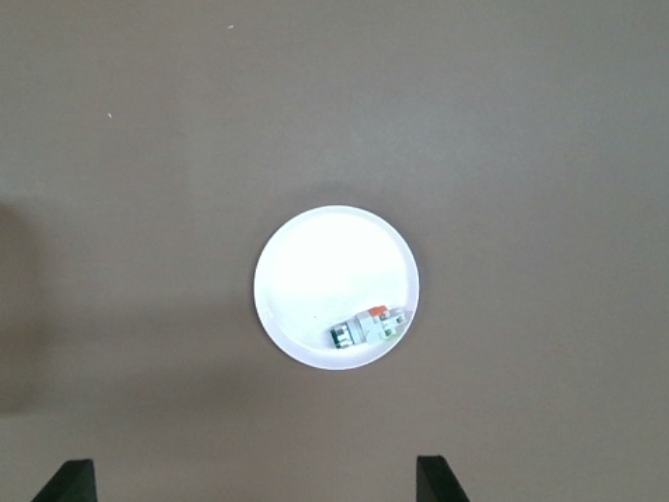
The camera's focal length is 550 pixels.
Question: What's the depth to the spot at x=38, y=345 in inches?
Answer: 24 in

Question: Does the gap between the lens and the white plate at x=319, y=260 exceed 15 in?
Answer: yes

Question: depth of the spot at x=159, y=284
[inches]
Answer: 24 in

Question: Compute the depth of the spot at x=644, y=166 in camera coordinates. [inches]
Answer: 25 in

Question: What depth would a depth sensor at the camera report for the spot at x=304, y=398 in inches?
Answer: 25 in

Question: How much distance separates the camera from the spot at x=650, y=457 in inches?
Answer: 26 in

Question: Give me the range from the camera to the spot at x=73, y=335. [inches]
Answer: 24 in

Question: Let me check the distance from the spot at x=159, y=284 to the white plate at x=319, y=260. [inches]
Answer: 7 in

